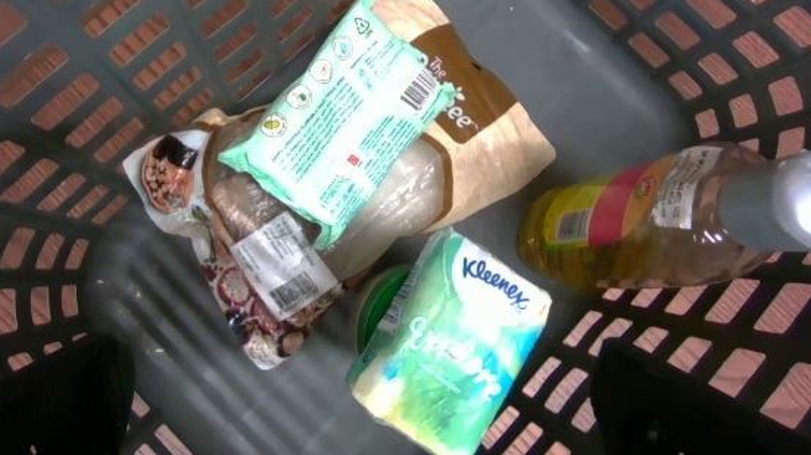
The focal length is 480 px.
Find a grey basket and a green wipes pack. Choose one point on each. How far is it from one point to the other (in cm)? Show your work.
Grey basket: pixel (545, 27), depth ~ 32.7 cm
Green wipes pack: pixel (339, 117), depth ~ 24.9 cm
Difference across the image ~ 15.8 cm
Depth difference = 32.7 - 24.9 = 7.8 cm
Distance = sqrt(difference across the image**2 + depth difference**2) = sqrt(15.8**2 + 7.8**2) = 17.6 cm
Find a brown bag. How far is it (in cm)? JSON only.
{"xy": [492, 131], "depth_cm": 29.3}
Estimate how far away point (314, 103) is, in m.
0.238
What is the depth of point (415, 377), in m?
0.175
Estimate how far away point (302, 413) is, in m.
0.278
